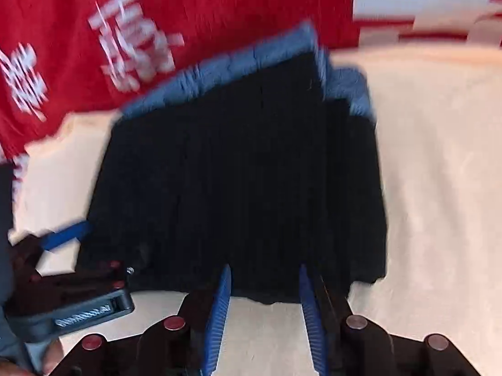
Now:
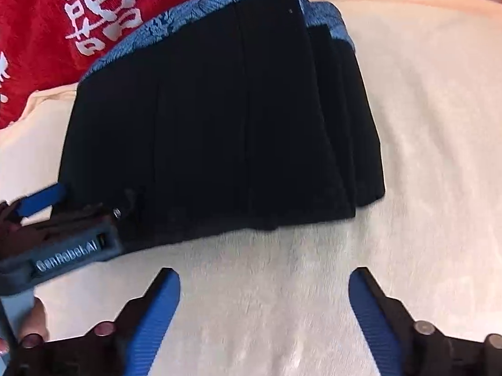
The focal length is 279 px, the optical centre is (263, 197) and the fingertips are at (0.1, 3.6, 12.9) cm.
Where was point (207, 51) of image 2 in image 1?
[231, 121]
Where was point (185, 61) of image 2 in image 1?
[211, 127]
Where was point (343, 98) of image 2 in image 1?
[351, 177]
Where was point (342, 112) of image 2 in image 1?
[347, 196]
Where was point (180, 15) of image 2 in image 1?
[210, 74]
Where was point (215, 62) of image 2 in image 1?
[237, 134]
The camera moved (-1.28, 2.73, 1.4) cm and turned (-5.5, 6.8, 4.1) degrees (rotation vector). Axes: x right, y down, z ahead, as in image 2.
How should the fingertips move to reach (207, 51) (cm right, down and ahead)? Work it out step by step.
In image 1: (231, 121)
Lens distortion: too large to triangulate
Estimated depth ~ 16.9 cm
Right of the camera ~ -3.8 cm
Down from the camera ~ -10.0 cm
Offset = (right, down, depth) - fingertips = (-3.8, -10.0, 16.9) - (0.1, 3.6, 12.9) = (-3.9, -13.6, 4.0) cm
Between the fingers? no
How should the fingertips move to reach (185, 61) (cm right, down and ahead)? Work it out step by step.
In image 1: (211, 127)
Lens distortion: too large to triangulate
Estimated depth ~ 17.7 cm
Right of the camera ~ -5.6 cm
Down from the camera ~ -9.7 cm
Offset = (right, down, depth) - fingertips = (-5.6, -9.7, 17.7) - (0.1, 3.6, 12.9) = (-5.7, -13.3, 4.8) cm
Between the fingers? no
